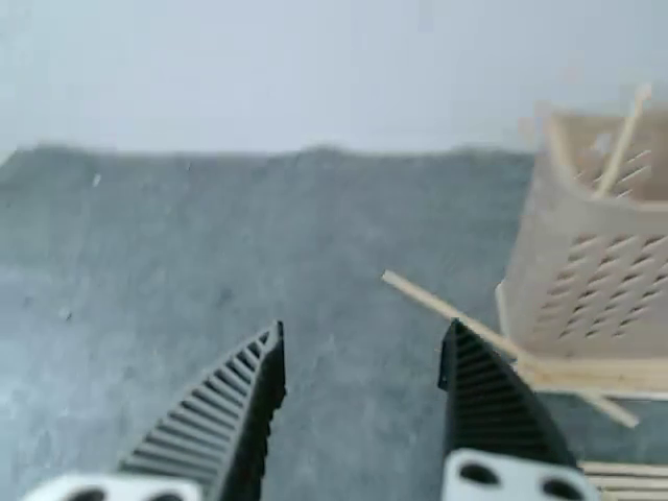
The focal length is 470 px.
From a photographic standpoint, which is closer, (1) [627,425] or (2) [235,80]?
(1) [627,425]

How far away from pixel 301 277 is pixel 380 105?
0.741 feet

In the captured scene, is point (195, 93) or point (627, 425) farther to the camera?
point (195, 93)

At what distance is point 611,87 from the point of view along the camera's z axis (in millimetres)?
474

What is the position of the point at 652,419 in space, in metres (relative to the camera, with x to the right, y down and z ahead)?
(0.208, 0.107, 0.299)

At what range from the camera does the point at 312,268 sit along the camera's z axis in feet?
1.310

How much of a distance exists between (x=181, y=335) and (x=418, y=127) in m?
0.332

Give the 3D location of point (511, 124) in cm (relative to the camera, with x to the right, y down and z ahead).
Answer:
(20.2, -13.5, 51.2)

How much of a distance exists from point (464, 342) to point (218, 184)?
0.381 metres

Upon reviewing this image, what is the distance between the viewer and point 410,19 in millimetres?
452

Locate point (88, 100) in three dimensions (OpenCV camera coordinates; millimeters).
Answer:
(-259, -164, 522)

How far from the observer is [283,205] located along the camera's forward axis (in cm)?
44.3

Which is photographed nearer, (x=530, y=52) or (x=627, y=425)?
(x=627, y=425)

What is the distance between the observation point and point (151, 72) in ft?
1.636

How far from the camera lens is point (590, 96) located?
483mm

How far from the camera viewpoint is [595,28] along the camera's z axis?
441 millimetres

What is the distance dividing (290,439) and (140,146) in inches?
15.71

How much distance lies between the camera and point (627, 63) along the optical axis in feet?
1.500

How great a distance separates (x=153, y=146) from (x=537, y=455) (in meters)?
0.553

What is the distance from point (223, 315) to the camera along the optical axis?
37.5cm

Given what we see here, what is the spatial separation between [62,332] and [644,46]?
57.1 cm
